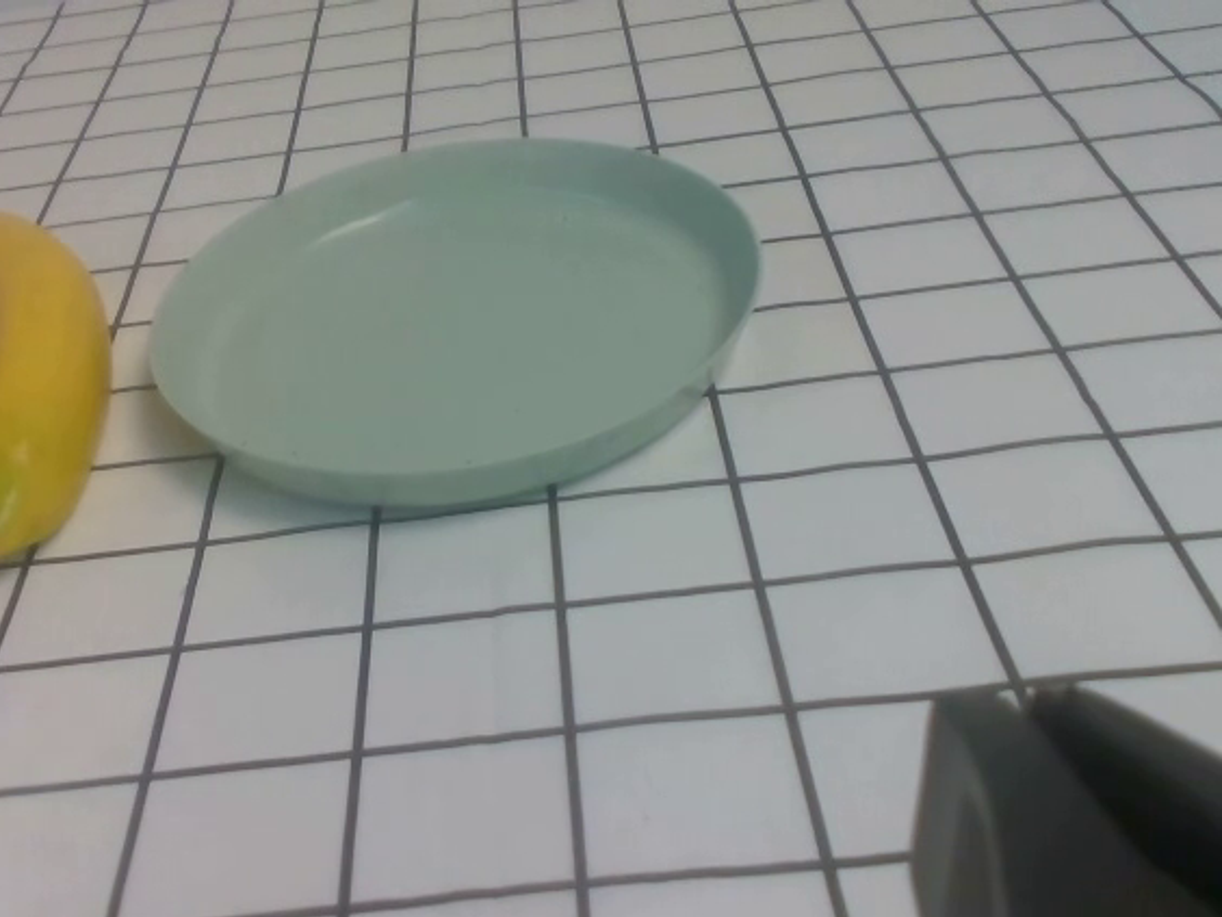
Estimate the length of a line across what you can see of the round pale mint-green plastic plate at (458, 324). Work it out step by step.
Actual span ≈ 17.3 cm
Edge pixels: (151, 358), (754, 291)
Apparent span = sqrt((754 - 151)^2 + (358 - 291)^2) = 607 px
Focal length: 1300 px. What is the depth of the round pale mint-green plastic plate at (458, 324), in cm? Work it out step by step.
Depth = focal length * actual span / apparent span = 1300 * 17.3 / 607 = 37.1 cm
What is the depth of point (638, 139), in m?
0.465
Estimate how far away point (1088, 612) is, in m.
0.282
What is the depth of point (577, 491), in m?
0.333
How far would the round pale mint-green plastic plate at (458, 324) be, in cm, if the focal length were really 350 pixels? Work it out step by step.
Depth = focal length * actual span / apparent span = 350 * 17.3 / 607 = 10.0 cm
